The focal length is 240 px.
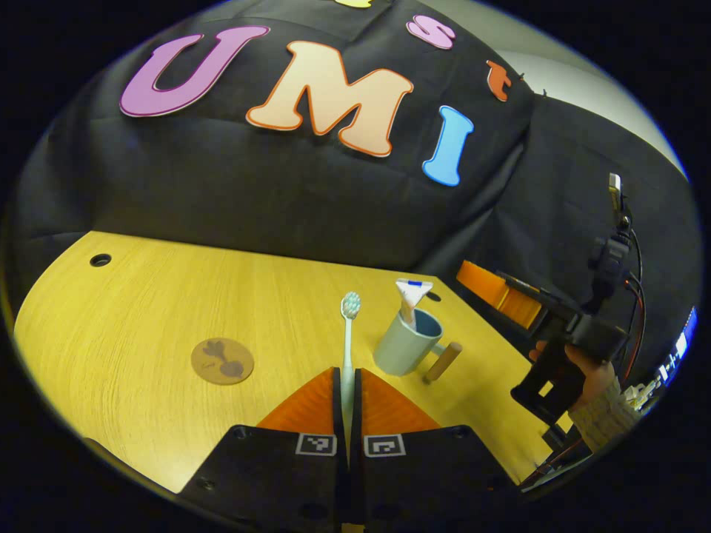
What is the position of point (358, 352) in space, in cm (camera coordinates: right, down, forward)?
(0.4, 14.9, 33.9)

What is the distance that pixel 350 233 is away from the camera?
0.577m

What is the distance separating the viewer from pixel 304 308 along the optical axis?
1.324 ft

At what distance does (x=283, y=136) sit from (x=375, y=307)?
0.442 m

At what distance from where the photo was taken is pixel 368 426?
0.077m

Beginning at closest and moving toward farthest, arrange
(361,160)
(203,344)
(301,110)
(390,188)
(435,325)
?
1. (203,344)
2. (435,325)
3. (301,110)
4. (361,160)
5. (390,188)

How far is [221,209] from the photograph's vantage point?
0.426m

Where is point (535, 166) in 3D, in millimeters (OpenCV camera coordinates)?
(724, -457, 660)

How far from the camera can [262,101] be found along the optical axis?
323mm

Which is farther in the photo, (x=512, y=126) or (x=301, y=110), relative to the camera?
(x=512, y=126)

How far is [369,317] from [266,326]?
0.199 metres

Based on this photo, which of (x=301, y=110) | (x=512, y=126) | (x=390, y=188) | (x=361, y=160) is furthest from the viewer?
(x=512, y=126)

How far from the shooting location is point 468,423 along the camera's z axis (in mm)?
237

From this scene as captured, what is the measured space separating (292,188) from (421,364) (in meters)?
0.456

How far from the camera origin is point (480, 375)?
343mm

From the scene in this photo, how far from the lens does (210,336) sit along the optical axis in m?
0.263

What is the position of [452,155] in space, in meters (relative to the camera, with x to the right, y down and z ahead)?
(0.280, -0.365, 0.573)

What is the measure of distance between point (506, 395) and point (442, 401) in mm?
152

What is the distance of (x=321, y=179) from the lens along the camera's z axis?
0.476 metres

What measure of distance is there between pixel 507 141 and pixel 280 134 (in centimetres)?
81.7

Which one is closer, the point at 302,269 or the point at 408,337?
the point at 408,337

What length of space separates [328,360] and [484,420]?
266 millimetres

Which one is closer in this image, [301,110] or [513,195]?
[301,110]
